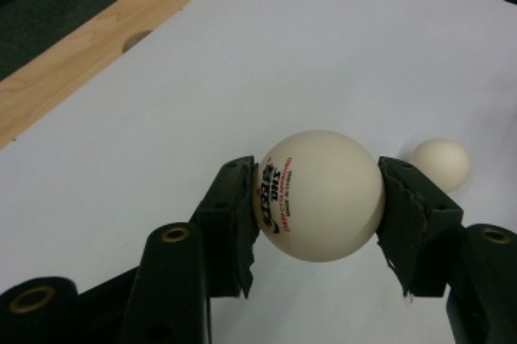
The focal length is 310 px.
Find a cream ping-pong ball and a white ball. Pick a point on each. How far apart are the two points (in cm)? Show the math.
Cream ping-pong ball: pixel (318, 184), depth ≈ 7.1 cm
White ball: pixel (440, 156), depth ≈ 20.5 cm
Gap across the image ≈ 9.5 cm
Depth gap = 20.5 - 7.1 = 13.4 cm
Distance = sqrt(gap across the image^2 + depth gap^2) = sqrt(9.5^2 + 13.4^2) = 16.4 cm
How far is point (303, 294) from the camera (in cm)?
20.1
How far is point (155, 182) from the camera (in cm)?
23.8
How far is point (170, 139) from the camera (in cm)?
25.6
